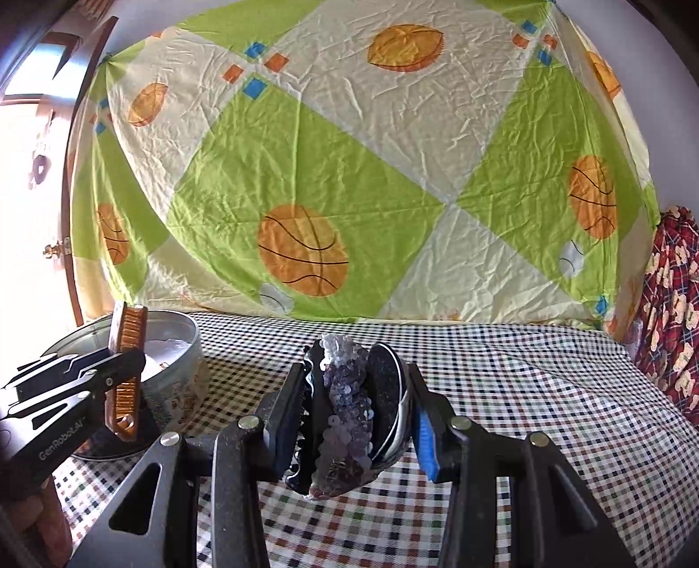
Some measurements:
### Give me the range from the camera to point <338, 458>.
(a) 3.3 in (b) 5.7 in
(a) 3.3 in

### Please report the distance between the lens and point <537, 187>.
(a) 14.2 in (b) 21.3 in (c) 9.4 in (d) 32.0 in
(a) 14.2 in

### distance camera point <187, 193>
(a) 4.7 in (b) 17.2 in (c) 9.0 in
(b) 17.2 in

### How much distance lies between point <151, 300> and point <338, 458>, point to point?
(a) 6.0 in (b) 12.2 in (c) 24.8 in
(c) 24.8 in

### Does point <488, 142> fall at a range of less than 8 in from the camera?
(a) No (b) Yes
(a) No

